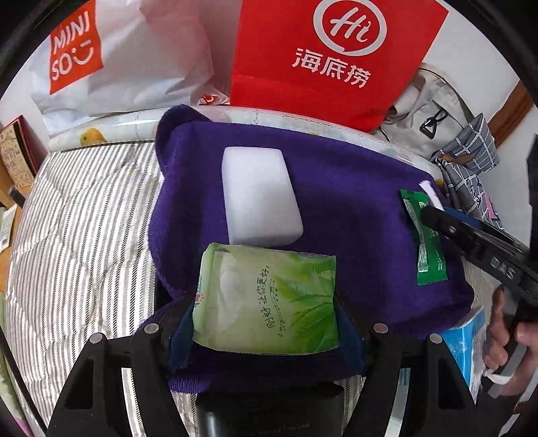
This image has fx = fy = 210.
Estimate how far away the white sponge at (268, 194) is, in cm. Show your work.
Actual size ≈ 5.2 cm
Edge pixels: (223, 200), (294, 192)
Size in pixels = √((294 − 223)² + (200 − 192)²) = 71 px
Depth = focal length × actual size ÷ size in pixels = 210 × 5.2 ÷ 71 = 15.4 cm
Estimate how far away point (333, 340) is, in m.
0.088
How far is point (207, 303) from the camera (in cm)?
9.0
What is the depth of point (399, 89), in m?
0.185
